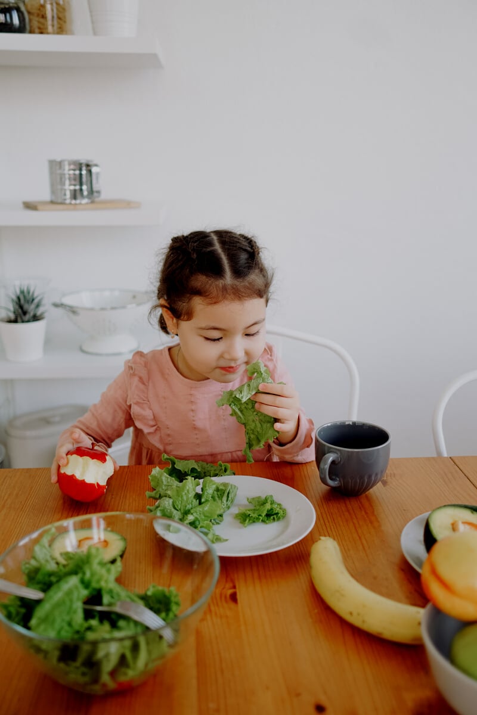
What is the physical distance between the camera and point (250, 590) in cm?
83

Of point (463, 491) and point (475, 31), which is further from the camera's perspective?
point (475, 31)

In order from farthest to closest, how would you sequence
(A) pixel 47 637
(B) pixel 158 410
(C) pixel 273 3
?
(C) pixel 273 3 > (B) pixel 158 410 > (A) pixel 47 637

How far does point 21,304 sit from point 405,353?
4.62 ft

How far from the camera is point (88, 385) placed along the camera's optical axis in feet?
8.23

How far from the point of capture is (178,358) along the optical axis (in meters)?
1.53

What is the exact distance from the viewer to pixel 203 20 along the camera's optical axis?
217 cm

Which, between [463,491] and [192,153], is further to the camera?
[192,153]

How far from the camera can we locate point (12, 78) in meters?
2.19

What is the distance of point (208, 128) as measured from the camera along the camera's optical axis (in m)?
2.28

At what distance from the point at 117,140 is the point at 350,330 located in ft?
3.55

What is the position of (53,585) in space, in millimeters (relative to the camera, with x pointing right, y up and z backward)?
(-190, -235, -679)

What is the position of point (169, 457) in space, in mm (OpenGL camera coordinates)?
(-118, -171, -1126)

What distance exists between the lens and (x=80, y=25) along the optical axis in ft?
6.99

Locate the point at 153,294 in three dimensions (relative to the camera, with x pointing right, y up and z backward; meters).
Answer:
(-0.28, 0.21, -2.21)

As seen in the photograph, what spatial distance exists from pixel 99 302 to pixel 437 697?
1820 mm

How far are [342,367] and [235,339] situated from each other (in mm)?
1326

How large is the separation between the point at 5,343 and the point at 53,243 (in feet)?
1.38

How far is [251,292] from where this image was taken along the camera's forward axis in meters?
1.31

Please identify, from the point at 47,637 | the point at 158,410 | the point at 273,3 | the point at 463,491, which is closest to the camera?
the point at 47,637

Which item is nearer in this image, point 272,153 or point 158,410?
point 158,410

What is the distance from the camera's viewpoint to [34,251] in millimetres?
2359

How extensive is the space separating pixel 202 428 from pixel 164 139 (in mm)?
1224
